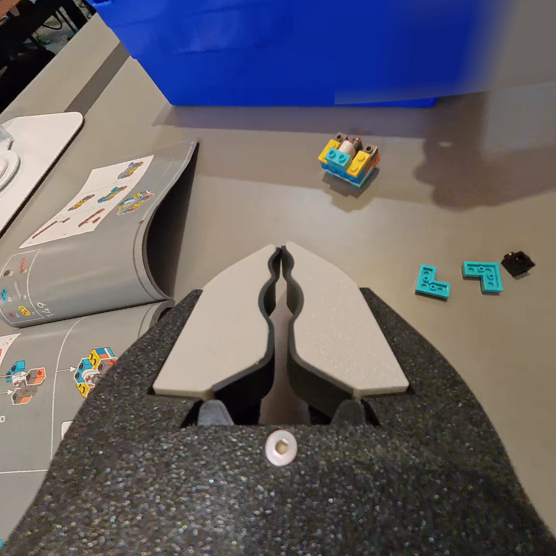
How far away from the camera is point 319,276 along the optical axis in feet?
0.33

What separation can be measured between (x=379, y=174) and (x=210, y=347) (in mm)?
172

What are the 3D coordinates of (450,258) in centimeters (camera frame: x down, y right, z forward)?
(-1.2, 10.0, 15.1)

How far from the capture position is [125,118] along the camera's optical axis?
306 millimetres

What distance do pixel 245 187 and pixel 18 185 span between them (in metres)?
0.27

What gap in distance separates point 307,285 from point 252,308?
0.074 feet

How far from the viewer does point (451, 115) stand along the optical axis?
0.625 ft

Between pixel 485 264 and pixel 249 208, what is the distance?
155mm

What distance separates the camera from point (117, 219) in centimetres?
18.7

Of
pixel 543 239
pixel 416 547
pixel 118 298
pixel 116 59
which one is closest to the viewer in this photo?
pixel 416 547

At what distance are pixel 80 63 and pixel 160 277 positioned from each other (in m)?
0.45

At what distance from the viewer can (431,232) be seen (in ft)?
0.53

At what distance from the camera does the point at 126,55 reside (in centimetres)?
37.9

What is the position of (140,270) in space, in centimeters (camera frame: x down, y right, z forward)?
(-0.5, -8.4, 16.5)

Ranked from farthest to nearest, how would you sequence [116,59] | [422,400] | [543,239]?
[116,59] > [543,239] > [422,400]

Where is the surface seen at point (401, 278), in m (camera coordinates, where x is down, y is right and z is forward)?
(0.000, 0.072, 0.154)

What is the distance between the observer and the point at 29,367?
168 mm

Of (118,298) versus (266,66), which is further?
(266,66)

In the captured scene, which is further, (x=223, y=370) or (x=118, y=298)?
(x=118, y=298)

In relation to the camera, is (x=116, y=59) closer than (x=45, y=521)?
No

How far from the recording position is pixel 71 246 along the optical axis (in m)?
0.18

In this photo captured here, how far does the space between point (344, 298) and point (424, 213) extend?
0.373ft

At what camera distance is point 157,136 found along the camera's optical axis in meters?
0.28
